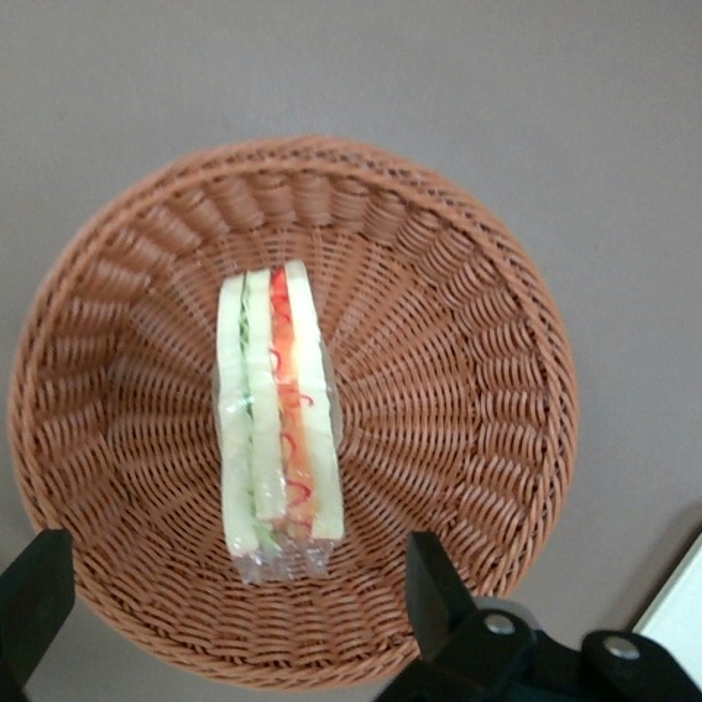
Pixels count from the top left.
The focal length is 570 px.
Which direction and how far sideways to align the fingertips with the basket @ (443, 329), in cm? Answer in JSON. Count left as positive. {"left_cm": -10.3}
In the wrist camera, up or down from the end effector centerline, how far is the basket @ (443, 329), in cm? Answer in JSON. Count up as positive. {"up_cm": 4.1}
